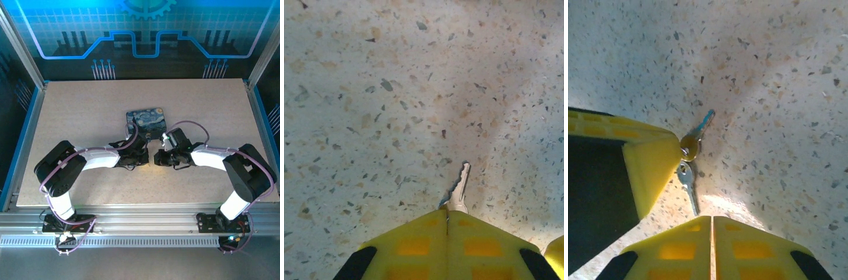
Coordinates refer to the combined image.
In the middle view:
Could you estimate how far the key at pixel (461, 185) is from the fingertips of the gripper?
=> 17 mm
